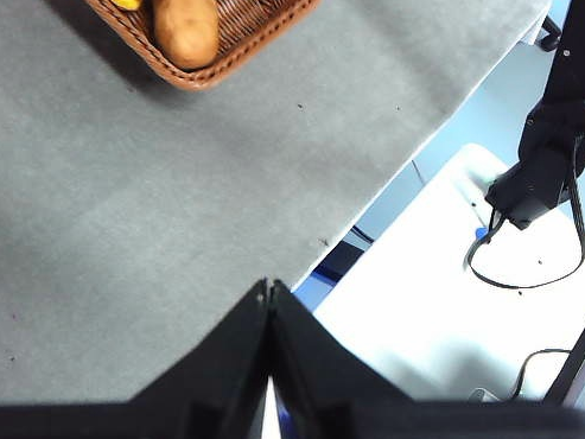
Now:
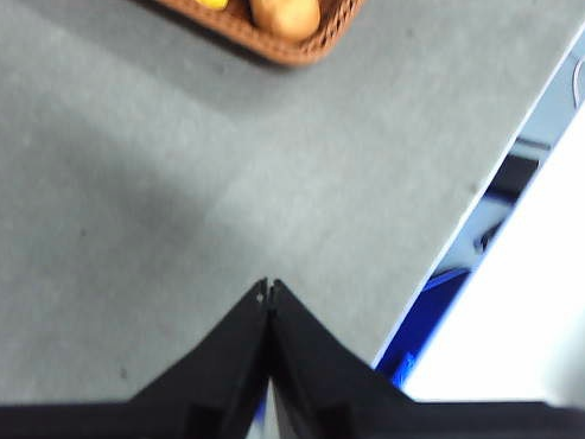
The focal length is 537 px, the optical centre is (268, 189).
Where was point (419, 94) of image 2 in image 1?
[298, 155]
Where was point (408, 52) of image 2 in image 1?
[296, 120]
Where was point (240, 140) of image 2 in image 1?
[134, 154]
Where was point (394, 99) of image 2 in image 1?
[277, 154]
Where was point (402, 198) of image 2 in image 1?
[267, 237]
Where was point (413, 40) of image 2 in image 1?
[301, 112]
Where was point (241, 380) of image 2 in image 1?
on the gripper
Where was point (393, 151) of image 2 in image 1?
[267, 196]
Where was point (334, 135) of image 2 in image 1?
[220, 171]
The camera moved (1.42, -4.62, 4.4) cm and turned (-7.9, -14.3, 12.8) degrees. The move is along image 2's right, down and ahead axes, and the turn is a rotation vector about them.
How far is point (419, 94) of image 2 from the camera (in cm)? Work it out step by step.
Match in image 1: (298, 155)
Lens distortion: small
Without the rotation = (298, 155) rotated by (7.9, 14.3, -12.8) degrees = (421, 55)
Shift in y = 55 - 94 = -39 px
Pixels from centre = 55 - 189 = -134 px
Depth = (focal length * move down - pixels from centre * move ahead) / shift = (537 * (-4.62) - (-134) * 4.4) / (-39) = (-2480.94 - (-589.6)) / (-39) = -1891.34 / (-39) = 48.5 cm
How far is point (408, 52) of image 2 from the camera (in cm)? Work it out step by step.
Match in image 1: (296, 120)
Lens distortion: small
Without the rotation = (296, 120) rotated by (7.9, 14.3, -12.8) degrees = (411, 18)
Shift in y = 18 - 52 = -34 px
Pixels from centre = 18 - 189 = -171 px
Depth = (focal length * move down - pixels from centre * move ahead) / shift = (537 * (-4.62) - (-171) * 4.4) / (-34) = (-2480.94 - (-752.4)) / (-34) = -1728.54 / (-34) = 50.8 cm
